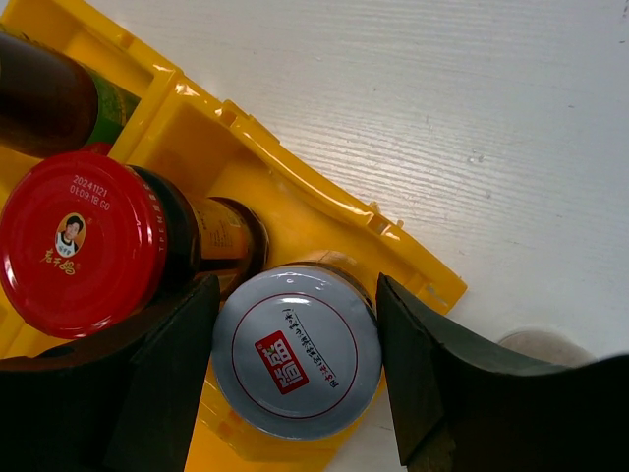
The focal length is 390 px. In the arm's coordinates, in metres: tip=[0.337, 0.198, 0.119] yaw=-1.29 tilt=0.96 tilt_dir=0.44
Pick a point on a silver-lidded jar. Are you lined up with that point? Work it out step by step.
Silver-lidded jar: pixel (296, 349)
Going straight down, the gripper lands at: (298, 284)
Offset right in the picture ≈ 0.007 m
Offset up in the picture ≈ -0.020 m
Picture right, in the arm's axes = (cos(yaw), sin(yaw)) = (cos(-1.29), sin(-1.29)) = (0.277, -0.961)
Picture up, in the arm's axes = (-sin(yaw), cos(yaw)) = (0.961, 0.277)
Move = offset right × picture right + offset up × picture up = 0.007 × (0.277, -0.961) + (-0.020) × (0.961, 0.277) = (-0.017, -0.012) m
Target = tip + move = (0.337, 0.198) + (-0.017, -0.012) = (0.320, 0.186) m
Distance to move = √((-0.017)² + (-0.012)²) = 0.021 m
Lined up (within 0.02 m)? 0.021 ≥ 0.02, so no
